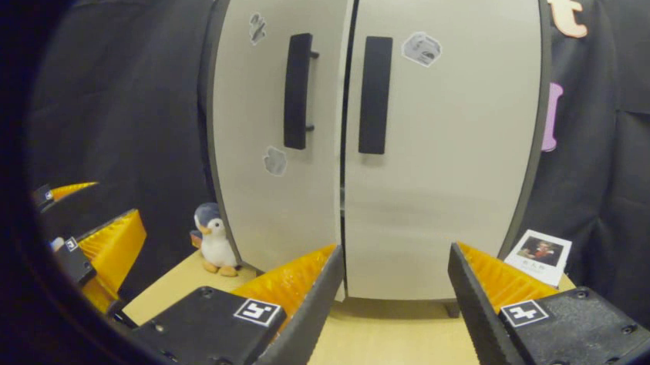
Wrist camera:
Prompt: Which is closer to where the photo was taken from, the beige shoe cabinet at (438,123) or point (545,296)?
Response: point (545,296)

